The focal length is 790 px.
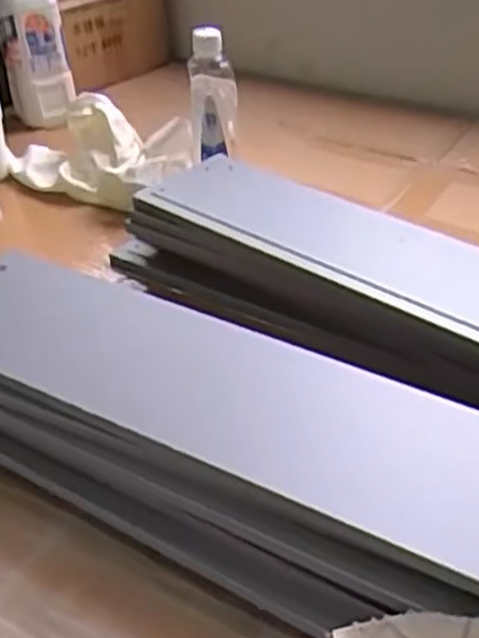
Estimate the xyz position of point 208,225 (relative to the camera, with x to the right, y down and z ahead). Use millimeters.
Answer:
(-28, -90, 773)

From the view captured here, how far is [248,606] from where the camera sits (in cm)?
51.7

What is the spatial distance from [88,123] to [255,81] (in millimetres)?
451

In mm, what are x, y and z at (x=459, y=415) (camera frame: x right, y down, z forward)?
(153, 67, 532)

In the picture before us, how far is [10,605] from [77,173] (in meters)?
0.62

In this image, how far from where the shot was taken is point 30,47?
1174 millimetres

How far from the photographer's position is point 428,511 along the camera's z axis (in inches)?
21.64

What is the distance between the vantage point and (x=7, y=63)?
124.2 cm

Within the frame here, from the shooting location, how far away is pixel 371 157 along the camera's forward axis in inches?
44.20

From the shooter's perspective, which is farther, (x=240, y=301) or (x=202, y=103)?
(x=202, y=103)

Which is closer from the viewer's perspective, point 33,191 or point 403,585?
point 403,585

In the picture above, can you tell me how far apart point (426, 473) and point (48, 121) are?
0.89 metres

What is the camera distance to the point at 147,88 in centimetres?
136.2

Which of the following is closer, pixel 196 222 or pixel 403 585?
pixel 403 585

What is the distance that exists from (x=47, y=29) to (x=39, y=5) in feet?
0.17

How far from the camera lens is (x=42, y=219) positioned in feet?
3.36

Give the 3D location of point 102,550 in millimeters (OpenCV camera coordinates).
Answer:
(-97, 166, 574)

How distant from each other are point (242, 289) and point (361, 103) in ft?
1.92

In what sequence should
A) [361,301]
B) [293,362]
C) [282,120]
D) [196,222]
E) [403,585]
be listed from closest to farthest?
[403,585]
[293,362]
[361,301]
[196,222]
[282,120]

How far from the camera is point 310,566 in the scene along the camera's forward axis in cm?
47.3

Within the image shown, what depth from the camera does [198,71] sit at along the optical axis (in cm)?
95.8

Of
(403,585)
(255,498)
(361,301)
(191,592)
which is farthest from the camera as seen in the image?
(361,301)

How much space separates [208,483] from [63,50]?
0.87 m
